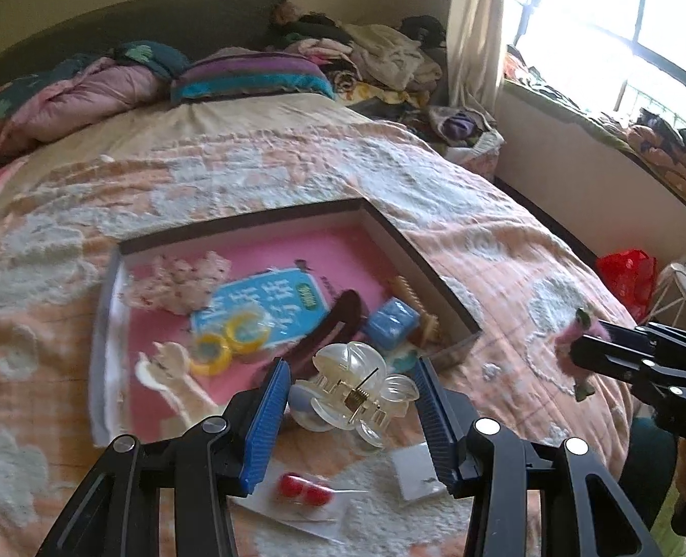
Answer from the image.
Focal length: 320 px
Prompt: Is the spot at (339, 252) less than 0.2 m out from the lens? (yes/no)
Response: No.

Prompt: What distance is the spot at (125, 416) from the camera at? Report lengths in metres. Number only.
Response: 0.183

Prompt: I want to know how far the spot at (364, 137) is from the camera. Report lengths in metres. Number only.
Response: 0.686

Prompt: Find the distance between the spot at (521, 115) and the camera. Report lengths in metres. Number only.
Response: 1.390

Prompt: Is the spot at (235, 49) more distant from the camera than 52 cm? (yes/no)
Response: Yes.

